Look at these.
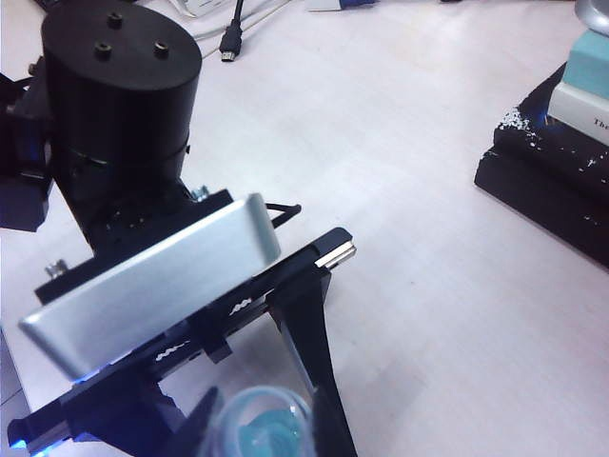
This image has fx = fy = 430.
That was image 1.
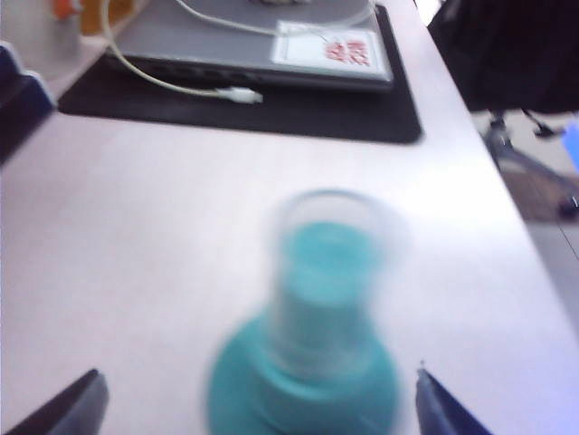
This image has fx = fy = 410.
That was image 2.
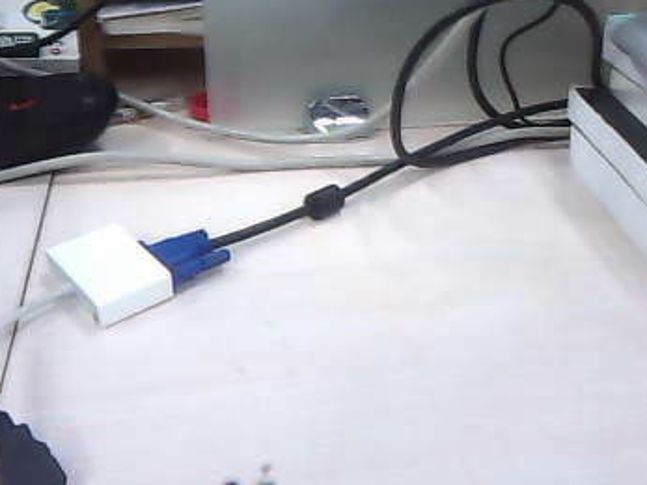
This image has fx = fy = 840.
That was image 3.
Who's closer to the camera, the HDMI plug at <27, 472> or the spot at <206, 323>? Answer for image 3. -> HDMI plug at <27, 472>
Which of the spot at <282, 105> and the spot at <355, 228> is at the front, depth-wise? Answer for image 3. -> spot at <355, 228>
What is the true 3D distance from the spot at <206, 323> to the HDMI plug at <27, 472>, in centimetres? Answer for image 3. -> 11.0
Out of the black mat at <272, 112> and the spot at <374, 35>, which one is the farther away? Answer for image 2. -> spot at <374, 35>
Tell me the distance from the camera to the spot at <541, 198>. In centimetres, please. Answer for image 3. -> 48.6
